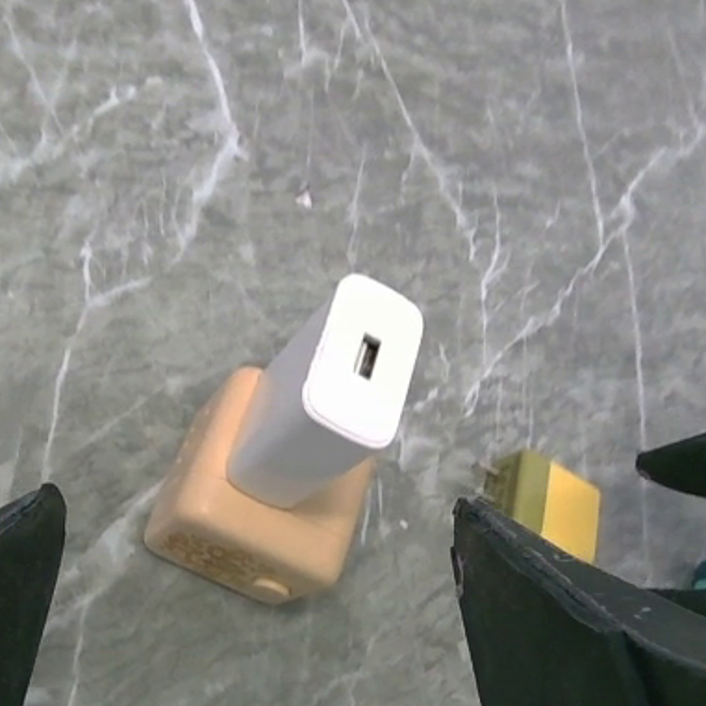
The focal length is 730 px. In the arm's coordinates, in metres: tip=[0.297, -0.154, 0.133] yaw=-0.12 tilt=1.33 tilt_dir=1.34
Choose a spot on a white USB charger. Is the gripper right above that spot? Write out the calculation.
White USB charger: at (334, 393)
Going straight down, the gripper lands at: (126, 606)
Error right in the picture ≈ 0.020 m
Error up in the picture ≈ 0.033 m
Picture right, in the arm's axes = (cos(yaw), sin(yaw)) = (cos(-0.12), sin(-0.12)) = (0.993, -0.120)
Picture up, in the arm's axes = (-sin(yaw), cos(yaw)) = (0.120, 0.993)
Move = error right * picture right + error up * picture up = 0.020 * (0.993, -0.120) + 0.033 * (0.120, 0.993) = (0.024, 0.030) m
Target = tip + move = (0.297, -0.154) + (0.024, 0.030) = (0.321, -0.124) m
Length of the move = sqrt(0.024^2 + 0.030^2) = 0.038 m
Lined up (within 0.02 m)? 0.038 >= 0.02, so no
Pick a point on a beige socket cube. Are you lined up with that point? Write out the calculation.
Beige socket cube: at (256, 516)
Going straight down, the gripper lands at: (126, 606)
Error right in the picture ≈ 0.025 m
Error up in the picture ≈ 0.020 m
Picture right, in the arm's axes = (cos(yaw), sin(yaw)) = (cos(-0.12), sin(-0.12)) = (0.993, -0.120)
Picture up, in the arm's axes = (-sin(yaw), cos(yaw)) = (0.120, 0.993)
Move = error right * picture right + error up * picture up = 0.025 * (0.993, -0.120) + 0.020 * (0.120, 0.993) = (0.027, 0.017) m
Target = tip + move = (0.297, -0.154) + (0.027, 0.017) = (0.324, -0.137) m
Length of the move = sqrt(0.027^2 + 0.017^2) = 0.032 m
Lined up (within 0.02 m)? 0.032 >= 0.02, so no
